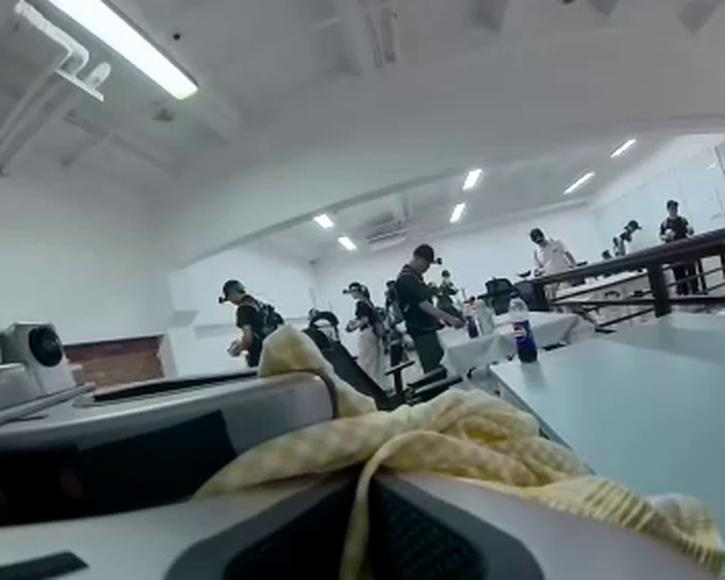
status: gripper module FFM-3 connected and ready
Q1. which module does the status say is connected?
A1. the connected module is FFM-3.

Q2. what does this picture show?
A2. it shows a white room with several people in caps standing around, seen from behind some grey and black equipment.

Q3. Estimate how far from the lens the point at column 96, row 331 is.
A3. 2.15 metres

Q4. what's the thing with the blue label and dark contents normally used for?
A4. it's a bottle, normally used for holding a drink.

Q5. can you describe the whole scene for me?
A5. a yellowish checked fabric is draped over grey and black equipment up close, with a pale table to the right. further back, several people wearing caps are standing near tables, and there's a dark railing on the right. the walls and ceiling are white, with bright strip lights overhead.

